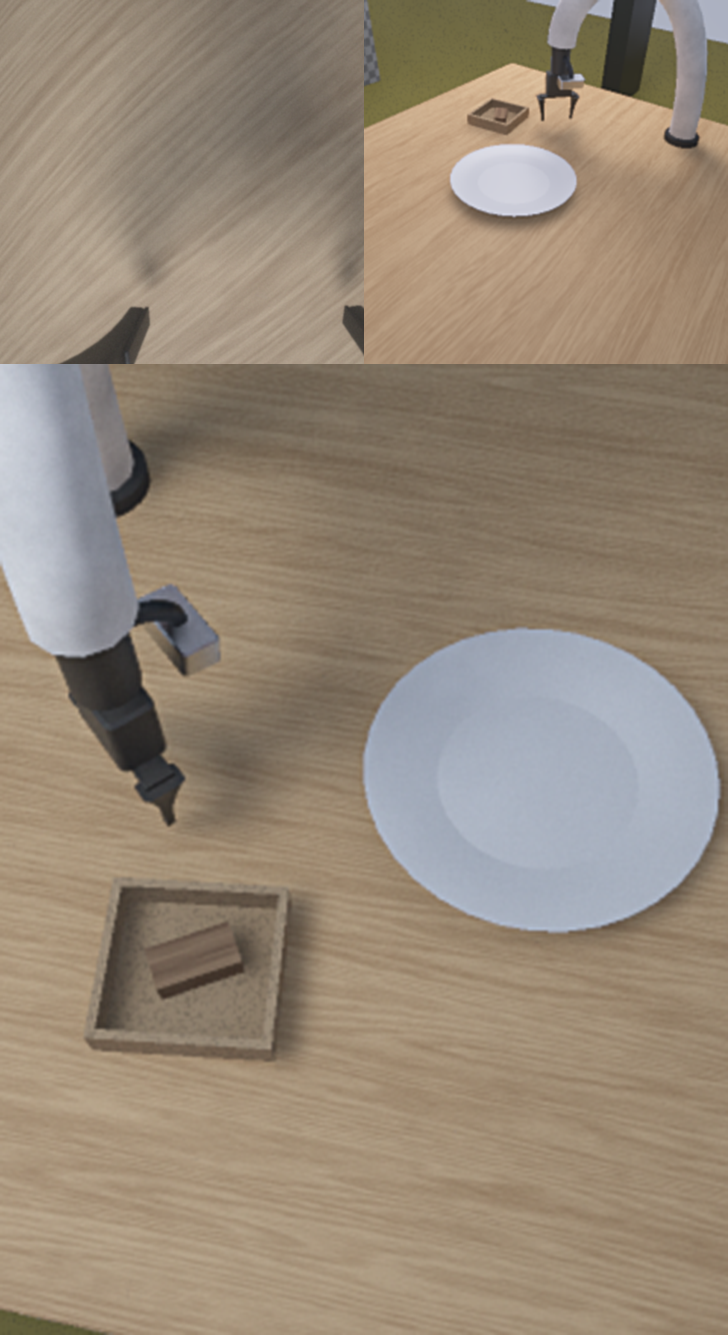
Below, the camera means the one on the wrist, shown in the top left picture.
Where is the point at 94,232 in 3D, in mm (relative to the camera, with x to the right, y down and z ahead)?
(-36, 20, 139)

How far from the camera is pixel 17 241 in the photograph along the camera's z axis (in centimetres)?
14.5

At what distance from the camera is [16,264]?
14.6cm

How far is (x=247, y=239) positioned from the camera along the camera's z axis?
131 millimetres

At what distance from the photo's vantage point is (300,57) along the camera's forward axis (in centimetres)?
12.3

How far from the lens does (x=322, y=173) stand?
0.411 ft

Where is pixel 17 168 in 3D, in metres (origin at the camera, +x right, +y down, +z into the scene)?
(-0.071, -0.006, 0.142)

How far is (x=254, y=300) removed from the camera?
0.13 metres

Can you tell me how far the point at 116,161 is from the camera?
13.5 cm

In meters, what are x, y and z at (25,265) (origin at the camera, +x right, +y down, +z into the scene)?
(-0.071, 0.037, 0.145)

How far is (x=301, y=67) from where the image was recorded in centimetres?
12.3

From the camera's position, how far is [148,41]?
5.11 inches
